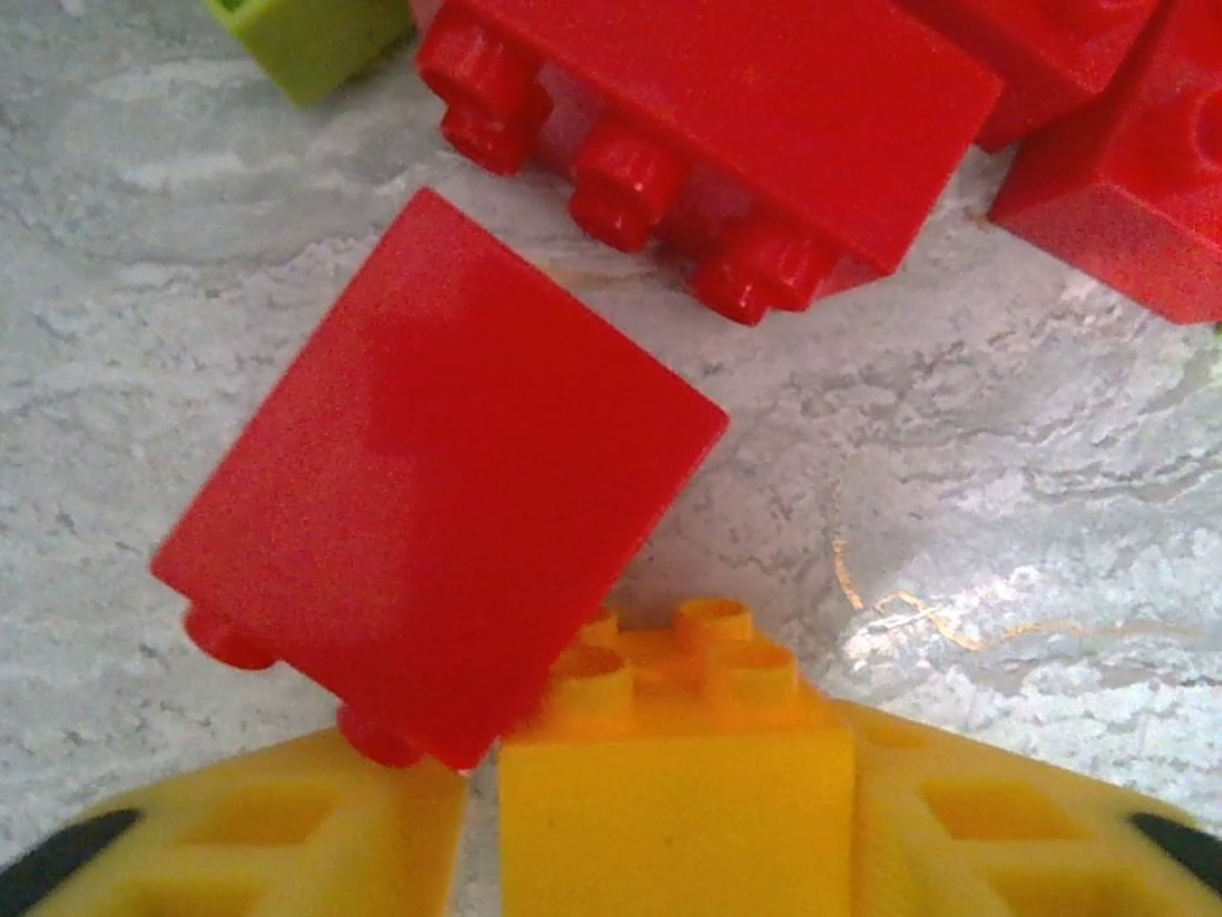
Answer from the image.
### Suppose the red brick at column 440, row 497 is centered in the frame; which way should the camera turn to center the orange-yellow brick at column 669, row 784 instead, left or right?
right

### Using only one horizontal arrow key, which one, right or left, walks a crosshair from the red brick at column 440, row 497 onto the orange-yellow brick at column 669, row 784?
right

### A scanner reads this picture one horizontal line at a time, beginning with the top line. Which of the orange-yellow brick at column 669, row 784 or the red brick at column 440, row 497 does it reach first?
the red brick

